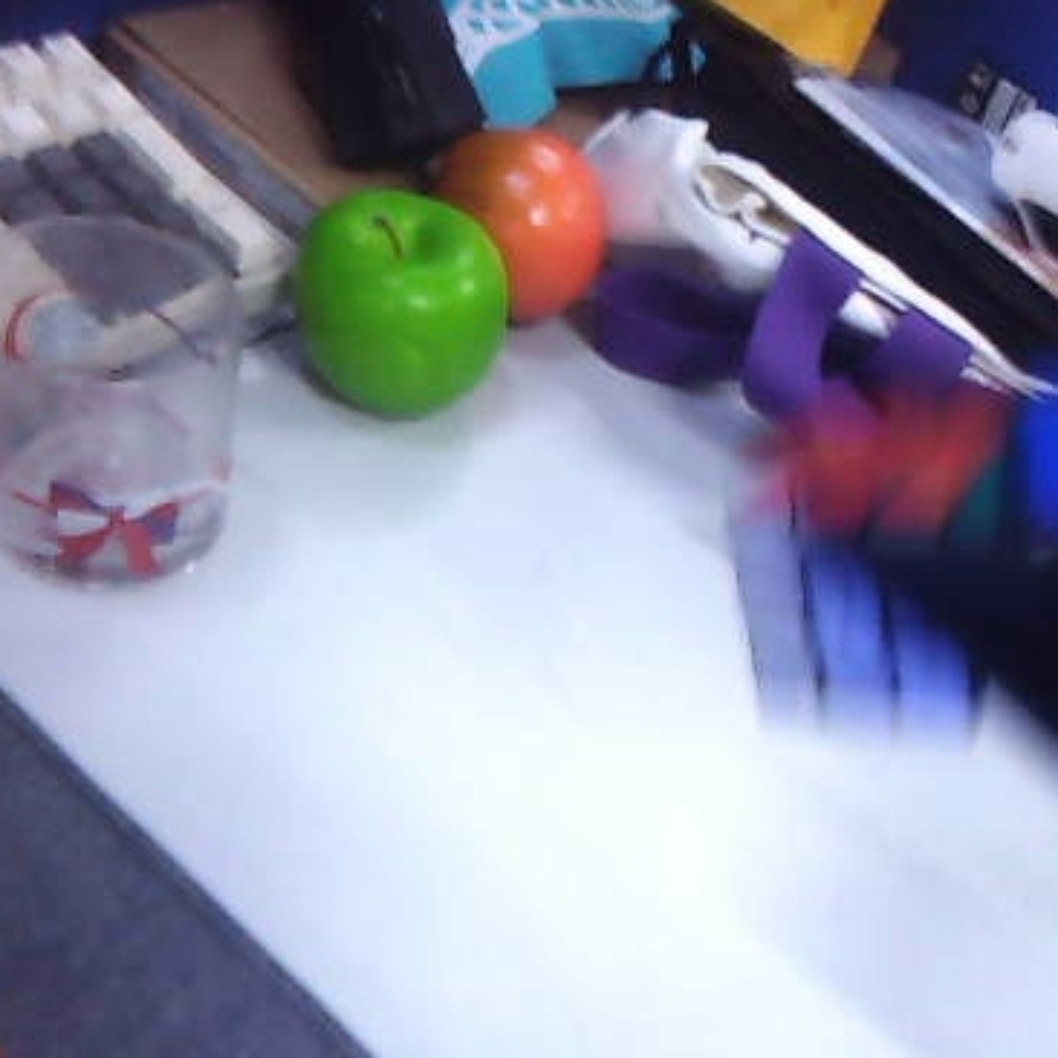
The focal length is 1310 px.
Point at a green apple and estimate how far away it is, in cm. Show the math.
Pixel: (400, 281)
Edges: (401, 192), (401, 414)
Apparent size = 414 - 192 = 222 px
True size ≈ 8.1 cm
Distance from the camera = focal length · true size / apparent size = 1310 · 8.1 / 222 = 47.8 cm
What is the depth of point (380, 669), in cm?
43.8
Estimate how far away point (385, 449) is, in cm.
50.5
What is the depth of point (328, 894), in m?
0.38
